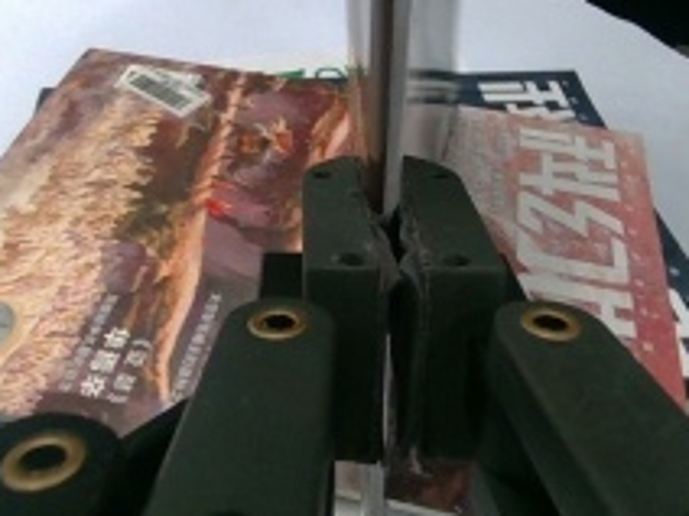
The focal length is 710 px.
What distance separates the surface at (76, 17) from the camera? In cm, please. Round it. Leave out the unit.
Answer: 41
What depth does the camera see the surface at (378, 394) at? In cm, please. Round it. Leave out the unit.
Answer: 8
Need to know if the surface at (50, 329) is further from the camera than the surface at (476, 4). True or false?
Answer: false
